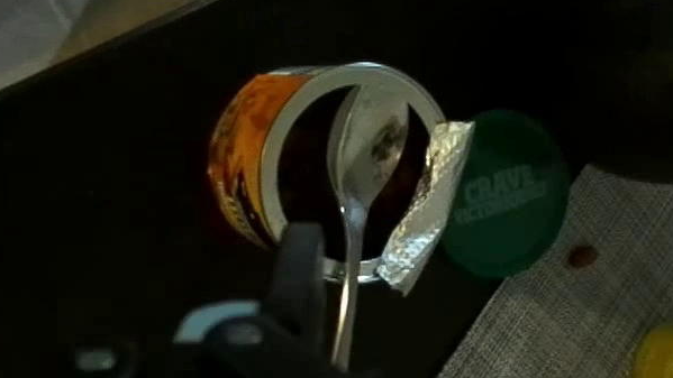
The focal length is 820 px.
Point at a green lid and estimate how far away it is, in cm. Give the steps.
Position in the image: (510, 192)
Edge pixels: (488, 278), (533, 118)
Apparent size = √((533 − 488)² + (278 − 118)²) = 166 px
Real size ≈ 8.7 cm
Depth = focal length × real size / apparent size = 820 × 8.7 / 166 = 43.0 cm
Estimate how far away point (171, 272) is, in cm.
35.2
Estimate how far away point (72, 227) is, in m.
0.330
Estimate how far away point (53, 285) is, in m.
0.329
